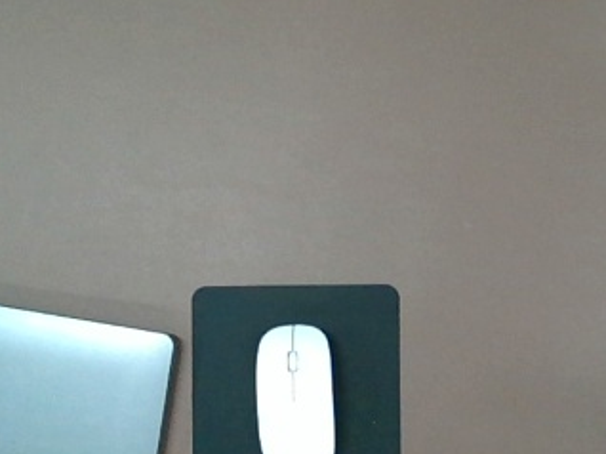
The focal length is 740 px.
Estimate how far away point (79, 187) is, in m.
0.596
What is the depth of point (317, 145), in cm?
58.8
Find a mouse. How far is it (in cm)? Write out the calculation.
Position in the image: (294, 388)
Edges: (258, 402), (332, 396)
Size in pixels = √((332 − 258)² + (402 − 396)²) = 74 px
True size ≈ 5.7 cm
Depth = focal length × true size / size in pixels = 740 × 5.7 / 74 = 57.0 cm
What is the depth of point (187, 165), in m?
0.593
